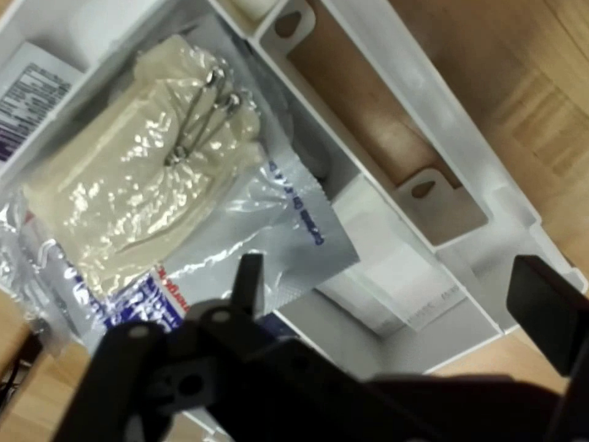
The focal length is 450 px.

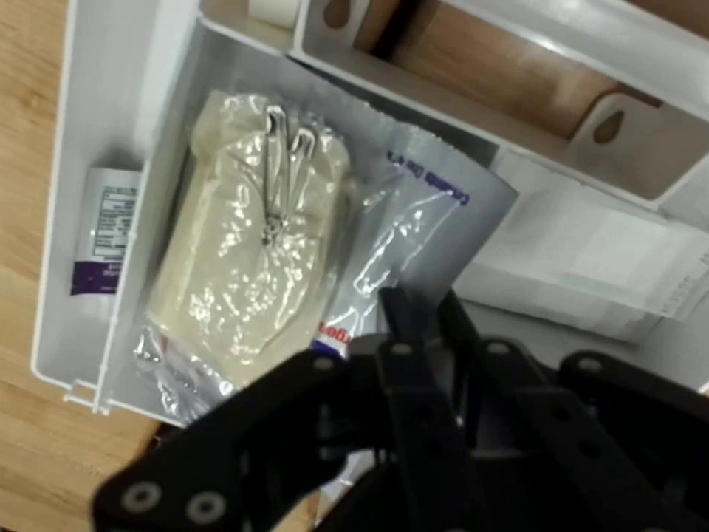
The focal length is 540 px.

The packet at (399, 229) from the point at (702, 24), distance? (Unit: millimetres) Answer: My estimate is 112 mm.
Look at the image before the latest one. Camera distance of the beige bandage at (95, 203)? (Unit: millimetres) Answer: Roughly 178 mm from the viewpoint.
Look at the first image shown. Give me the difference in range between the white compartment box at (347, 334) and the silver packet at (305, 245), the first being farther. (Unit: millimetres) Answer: It's 52 mm deeper.
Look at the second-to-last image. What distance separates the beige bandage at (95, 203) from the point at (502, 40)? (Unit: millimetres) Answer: approx 176 mm
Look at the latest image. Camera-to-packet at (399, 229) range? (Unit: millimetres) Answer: 150 mm, roughly.
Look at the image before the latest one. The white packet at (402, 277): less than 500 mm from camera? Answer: Yep.
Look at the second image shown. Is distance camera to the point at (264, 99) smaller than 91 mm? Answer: Nope.
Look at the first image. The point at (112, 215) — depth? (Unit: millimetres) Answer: About 179 mm from the camera.
